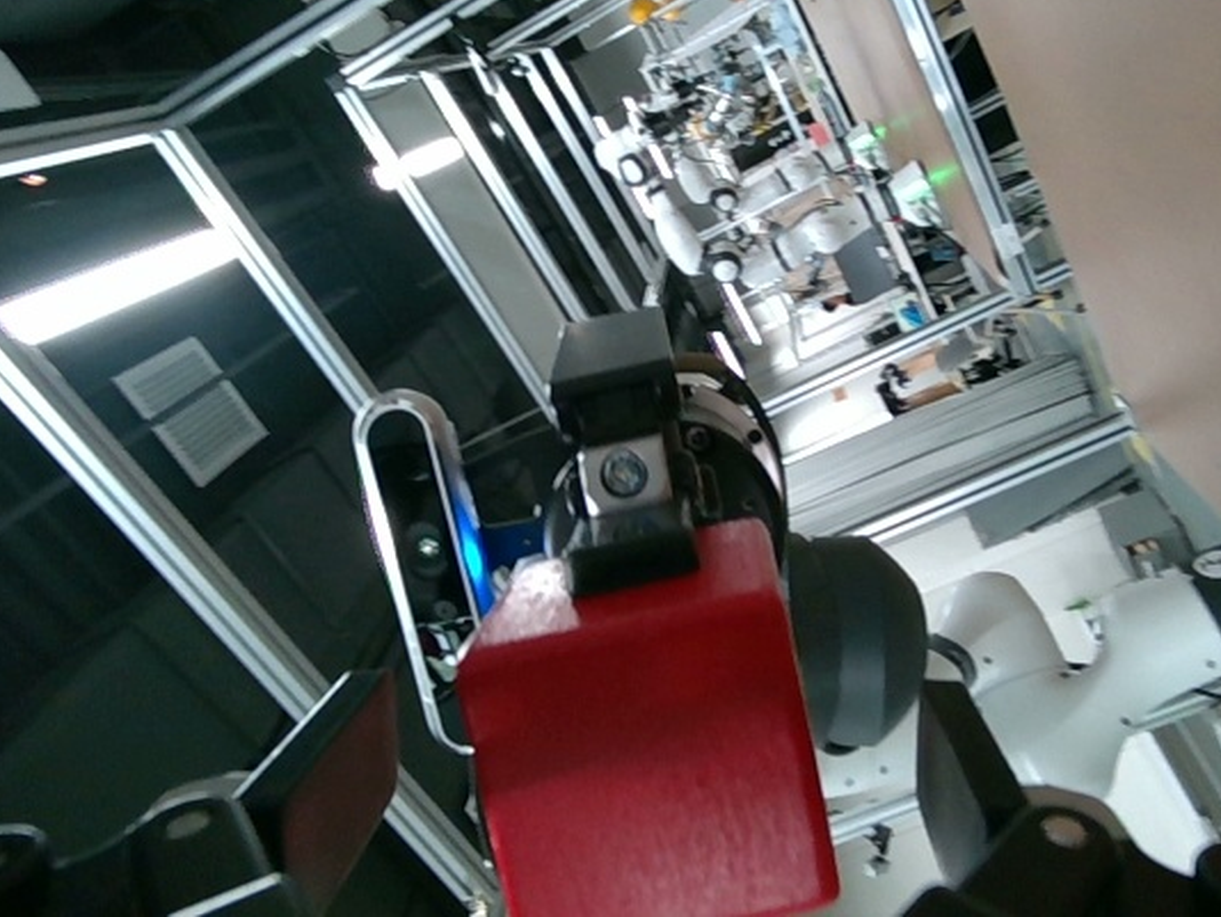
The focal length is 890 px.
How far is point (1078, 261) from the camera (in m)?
1.38
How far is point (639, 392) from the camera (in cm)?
18.9
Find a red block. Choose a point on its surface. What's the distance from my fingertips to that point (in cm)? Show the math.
Where the fingertips would meet: at (663, 694), depth ≈ 16.4 cm
Red block: at (636, 716), depth ≈ 14.6 cm
Ahead = object depth - fingertip depth = 14.6 - 16.4 = -1.8 cm
Right of the fingertips ≈ -0.3 cm
Down from the fingertips ≈ -0.3 cm
Total distance = sqrt(ahead^2 + right^2 + down^2) = sqrt((-1.8)^2 + (-0.3)^2 + (-0.3)^2) = 1.8 cm
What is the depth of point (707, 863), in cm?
14.5
